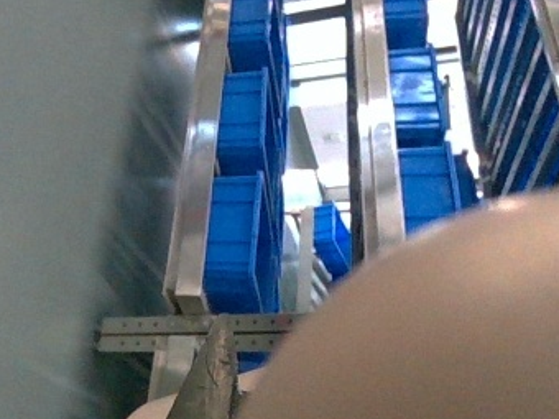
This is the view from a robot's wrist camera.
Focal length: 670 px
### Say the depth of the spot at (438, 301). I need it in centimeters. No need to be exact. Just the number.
7

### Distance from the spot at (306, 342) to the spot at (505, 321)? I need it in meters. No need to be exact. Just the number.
0.02

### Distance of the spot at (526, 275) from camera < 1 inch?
no

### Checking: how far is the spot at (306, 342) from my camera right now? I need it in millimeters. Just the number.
76

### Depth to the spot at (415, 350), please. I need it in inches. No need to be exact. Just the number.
3

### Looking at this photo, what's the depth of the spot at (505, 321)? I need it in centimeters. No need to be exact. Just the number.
6

